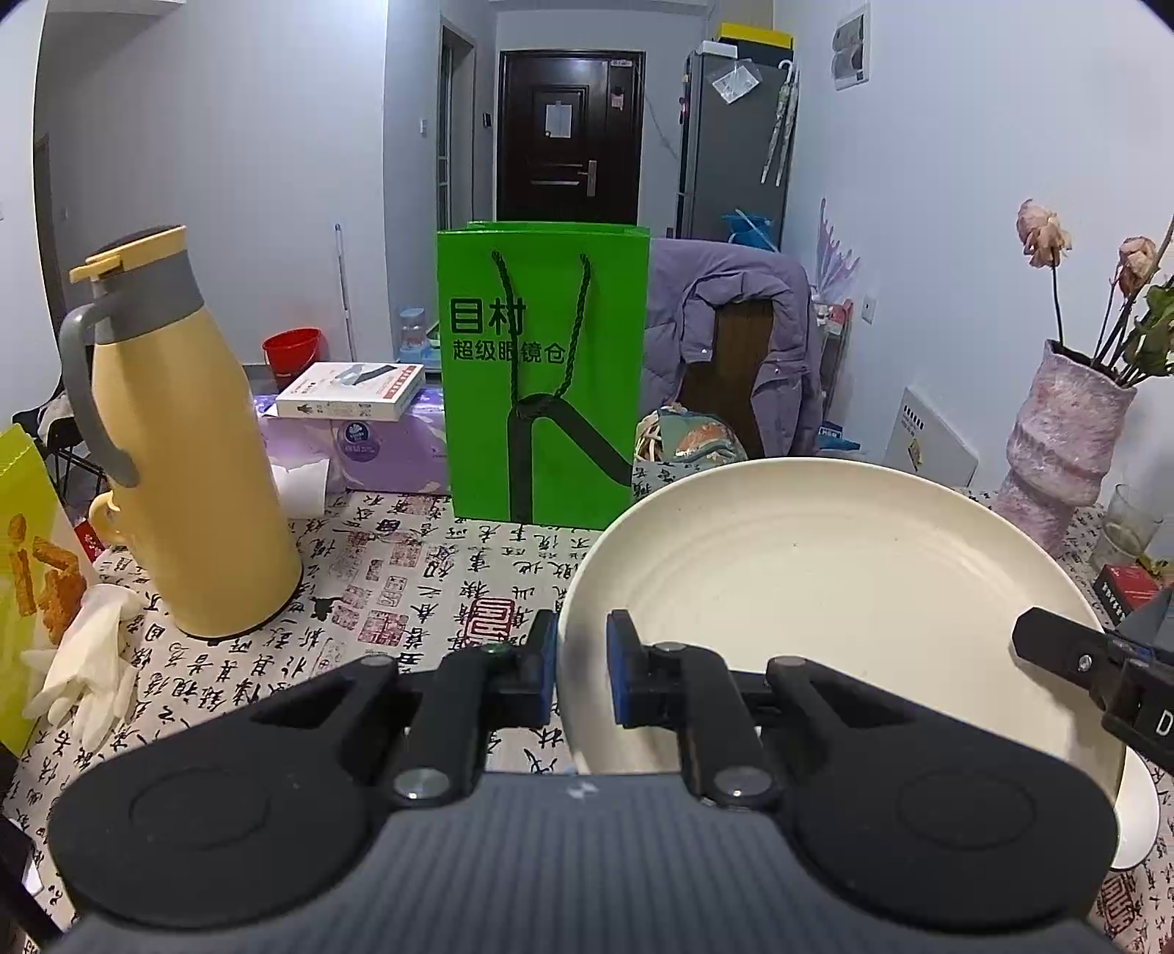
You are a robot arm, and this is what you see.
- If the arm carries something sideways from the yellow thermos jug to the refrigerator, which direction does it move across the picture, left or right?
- right
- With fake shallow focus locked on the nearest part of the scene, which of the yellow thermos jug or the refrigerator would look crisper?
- the yellow thermos jug
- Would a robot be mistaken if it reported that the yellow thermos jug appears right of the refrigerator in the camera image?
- yes
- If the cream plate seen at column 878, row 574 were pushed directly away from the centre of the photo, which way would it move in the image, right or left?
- right
